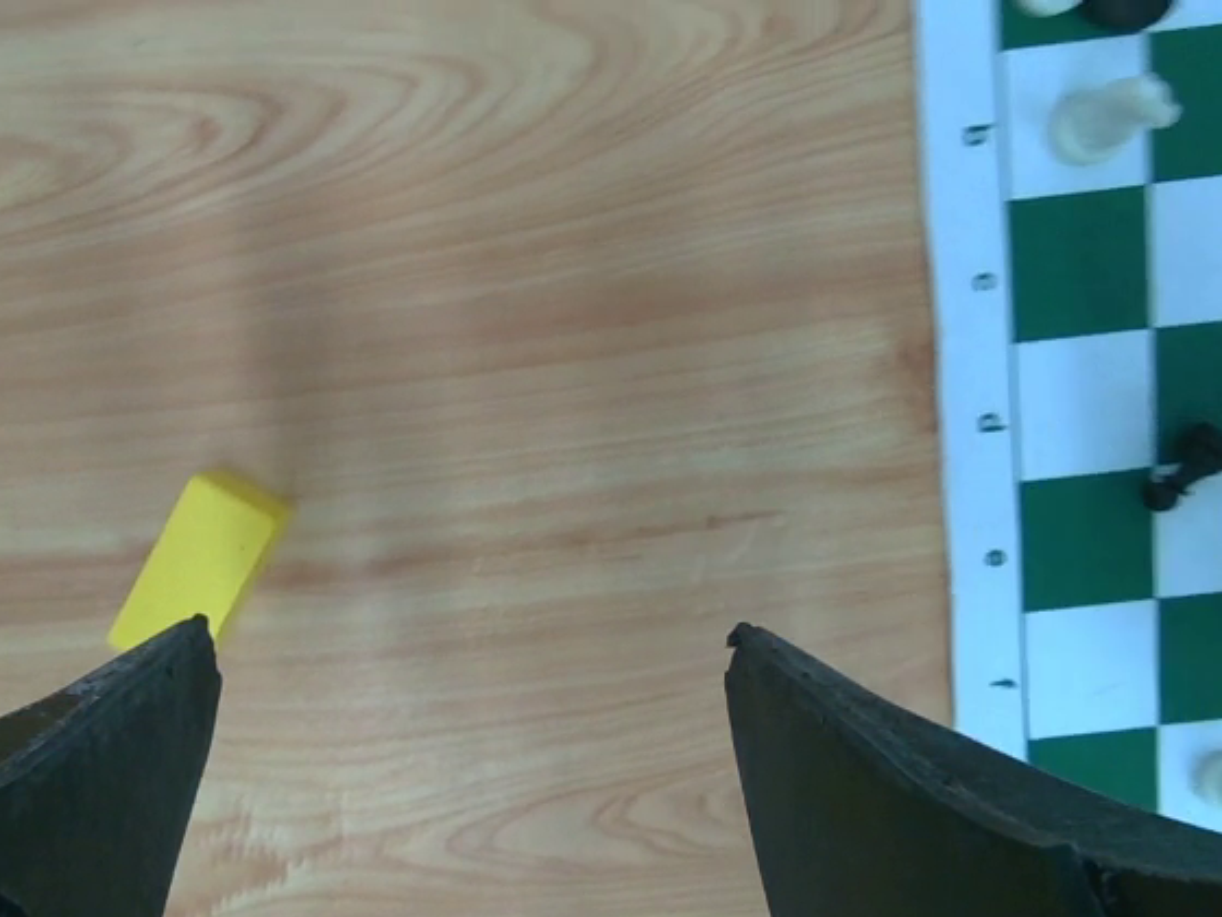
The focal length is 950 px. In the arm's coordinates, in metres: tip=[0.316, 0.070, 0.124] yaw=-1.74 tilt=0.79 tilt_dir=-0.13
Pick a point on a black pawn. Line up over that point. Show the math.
Black pawn: pixel (1212, 453)
Going straight down, the gripper lands at: (486, 556)
Error right in the image ≈ 0.189 m
Error up in the image ≈ 0.030 m
Image right, in the arm's axes = (cos(yaw), sin(yaw)) = (cos(-1.74), sin(-1.74)) = (-0.168, -0.986)
Image up, in the arm's axes = (-sin(yaw), cos(yaw)) = (0.986, -0.168)
Move = error right · image right + error up · image up = 0.189 · (-0.168, -0.986) + 0.030 · (0.986, -0.168) = (-0.002, -0.191) m
Target = tip + move = (0.316, 0.070) + (-0.002, -0.191) = (0.314, -0.121) m
Distance to move = √((-0.002)² + (-0.191)²) = 0.191 m
Already lined up (within 0.02 m)? 0.191 ≥ 0.02, so no
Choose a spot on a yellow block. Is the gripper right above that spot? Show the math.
Yellow block: pixel (221, 533)
Going straight down, the gripper lands at: (486, 556)
Error right in the image ≈ -0.065 m
Error up in the image ≈ 0.008 m
Image right, in the arm's axes = (cos(yaw), sin(yaw)) = (cos(-1.74), sin(-1.74)) = (-0.168, -0.986)
Image up, in the arm's axes = (-sin(yaw), cos(yaw)) = (0.986, -0.168)
Move = error right · image right + error up · image up = -0.065 · (-0.168, -0.986) + 0.008 · (0.986, -0.168) = (0.019, 0.063) m
Target = tip + move = (0.316, 0.070) + (0.019, 0.063) = (0.335, 0.133) m
Distance to move = √(0.019² + 0.063²) = 0.066 m
Lined up (within 0.02 m)? 0.066 ≥ 0.02, so no
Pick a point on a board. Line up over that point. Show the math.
Board: pixel (1159, 282)
Going straight down, the gripper lands at: (486, 556)
Error right in the image ≈ 0.177 m
Error up in the image ≈ 0.075 m
Image right, in the arm's axes = (cos(yaw), sin(yaw)) = (cos(-1.74), sin(-1.74)) = (-0.168, -0.986)
Image up, in the arm's axes = (-sin(yaw), cos(yaw)) = (0.986, -0.168)
Move = error right · image right + error up · image up = 0.177 · (-0.168, -0.986) + 0.075 · (0.986, -0.168) = (0.044, -0.187) m
Target = tip + move = (0.316, 0.070) + (0.044, -0.187) = (0.360, -0.117) m
Distance to move = √(0.044² + (-0.187)²) = 0.192 m
Already lined up (within 0.02 m)? 0.192 ≥ 0.02, so no
